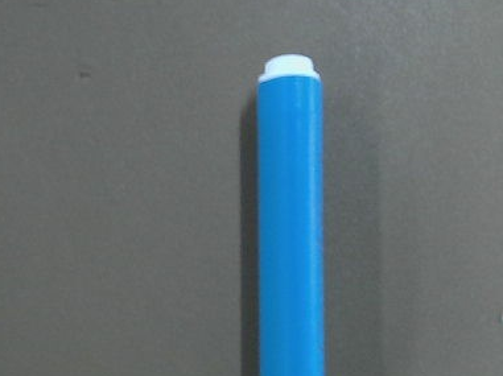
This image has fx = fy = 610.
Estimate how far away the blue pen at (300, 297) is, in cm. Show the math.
True size: about 1.4 cm
Opposite edges: (259, 298), (324, 297)
Size in the image = sqrt((324 - 259)^2 + (298 - 297)^2) = 65 px
Depth = focal length * true size / size in the image = 610 * 1.4 / 65 = 13.1 cm
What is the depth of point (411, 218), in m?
0.158
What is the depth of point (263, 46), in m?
0.158
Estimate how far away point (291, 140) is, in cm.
13.2
